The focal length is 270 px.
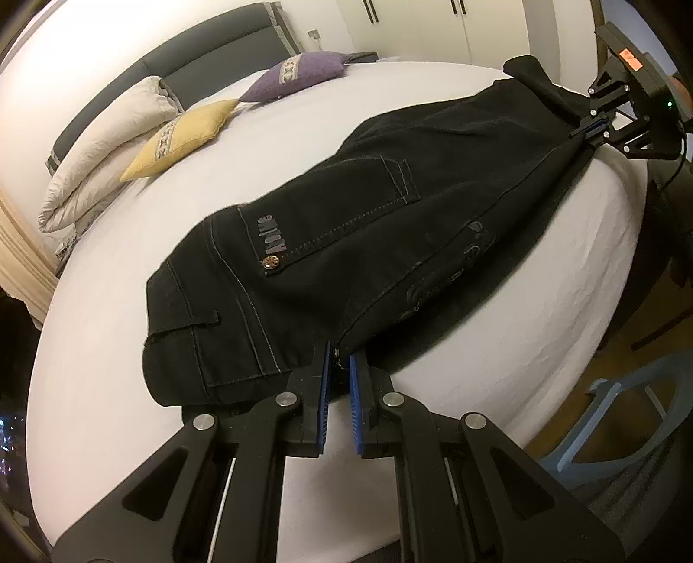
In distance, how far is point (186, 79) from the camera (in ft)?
4.215

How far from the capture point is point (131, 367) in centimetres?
26.2

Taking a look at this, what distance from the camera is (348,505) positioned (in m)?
0.126

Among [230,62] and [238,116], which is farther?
[230,62]

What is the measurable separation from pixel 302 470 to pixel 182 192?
2.069 ft

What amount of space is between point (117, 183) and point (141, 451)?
1.498 metres

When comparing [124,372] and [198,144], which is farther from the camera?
[198,144]

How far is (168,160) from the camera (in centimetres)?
72.9

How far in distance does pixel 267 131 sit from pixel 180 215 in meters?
0.325

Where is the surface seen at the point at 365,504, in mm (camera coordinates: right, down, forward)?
(15, 136, 124)

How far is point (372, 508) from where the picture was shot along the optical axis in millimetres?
121

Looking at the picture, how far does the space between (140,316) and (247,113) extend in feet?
3.015

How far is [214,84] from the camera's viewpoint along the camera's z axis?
4.591ft

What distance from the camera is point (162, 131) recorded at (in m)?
0.759

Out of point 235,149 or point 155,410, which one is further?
point 235,149

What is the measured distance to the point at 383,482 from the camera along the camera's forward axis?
0.130m

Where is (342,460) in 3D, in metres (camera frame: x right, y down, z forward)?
(0.001, 0.113, 0.146)

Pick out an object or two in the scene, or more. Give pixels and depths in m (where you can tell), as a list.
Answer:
- yellow cushion [182, 138]: 0.703 m
- white bed [129, 346]: 0.287 m
- light blue stool [627, 415]
- grey headboard [216, 60]
- purple cushion [299, 73]: 0.802 m
- folded beige duvet [108, 143]
